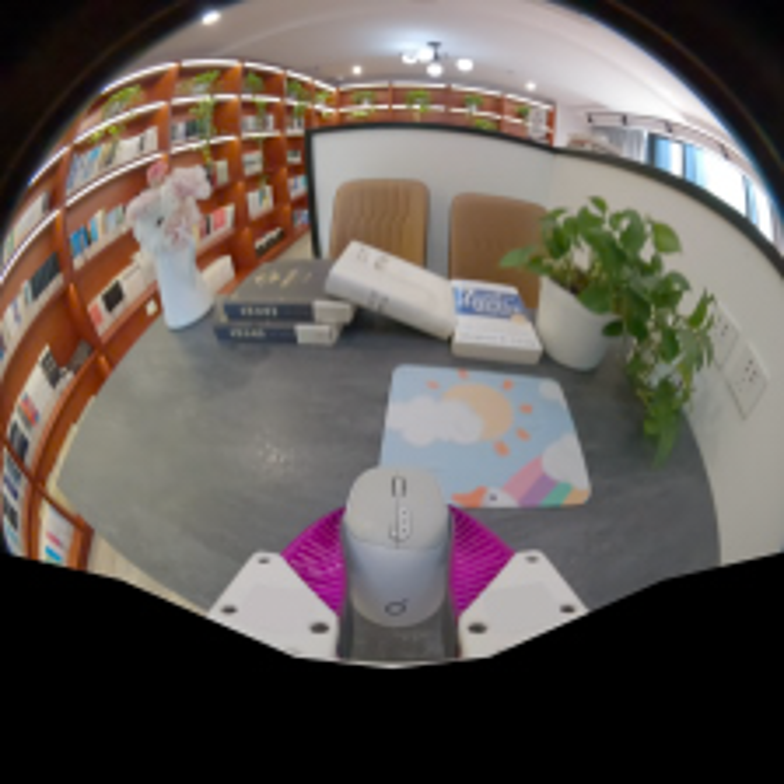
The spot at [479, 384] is 0.0 centimeters above the tabletop.
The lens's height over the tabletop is 29.6 centimeters.
